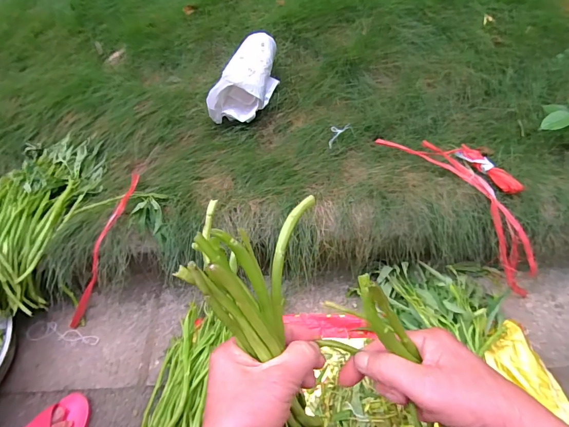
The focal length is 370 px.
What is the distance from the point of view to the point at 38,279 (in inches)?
31.01

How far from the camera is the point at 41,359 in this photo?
2.706ft

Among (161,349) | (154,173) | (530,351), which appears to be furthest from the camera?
(154,173)

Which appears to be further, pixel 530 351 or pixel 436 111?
pixel 436 111

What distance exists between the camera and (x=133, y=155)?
1017 millimetres

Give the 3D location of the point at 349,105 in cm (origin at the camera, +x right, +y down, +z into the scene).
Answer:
(18.9, -31.3, 105.7)

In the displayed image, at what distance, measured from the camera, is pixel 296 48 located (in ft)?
3.863

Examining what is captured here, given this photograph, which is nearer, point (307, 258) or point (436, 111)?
point (307, 258)

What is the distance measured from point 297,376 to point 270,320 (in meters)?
0.047

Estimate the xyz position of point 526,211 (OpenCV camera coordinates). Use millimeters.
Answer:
(493, -5, 745)

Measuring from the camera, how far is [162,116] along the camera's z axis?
1051 millimetres

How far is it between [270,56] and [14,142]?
781 mm

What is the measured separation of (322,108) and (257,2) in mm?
641

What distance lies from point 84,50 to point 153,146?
591 millimetres

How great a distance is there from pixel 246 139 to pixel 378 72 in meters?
0.443

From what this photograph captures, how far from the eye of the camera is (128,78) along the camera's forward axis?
1161mm

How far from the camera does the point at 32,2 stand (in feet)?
4.864

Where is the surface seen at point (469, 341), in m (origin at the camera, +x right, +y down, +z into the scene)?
(0.345, 0.238, 0.683)

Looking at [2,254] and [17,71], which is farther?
[17,71]

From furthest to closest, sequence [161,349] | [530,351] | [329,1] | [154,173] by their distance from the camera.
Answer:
[329,1], [154,173], [161,349], [530,351]

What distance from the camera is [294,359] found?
10.73 inches

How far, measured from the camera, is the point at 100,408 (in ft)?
2.457

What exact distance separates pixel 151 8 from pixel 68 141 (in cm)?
63.7
